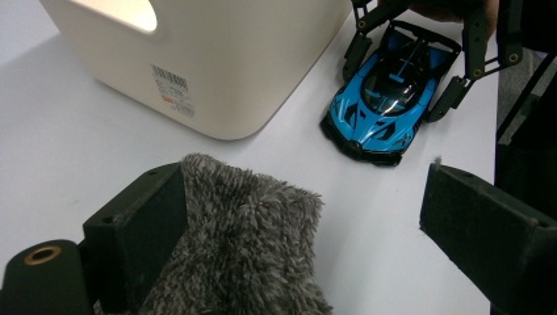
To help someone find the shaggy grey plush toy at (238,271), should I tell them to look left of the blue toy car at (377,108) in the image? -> Yes.
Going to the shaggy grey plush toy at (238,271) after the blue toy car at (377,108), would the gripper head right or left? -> Left.
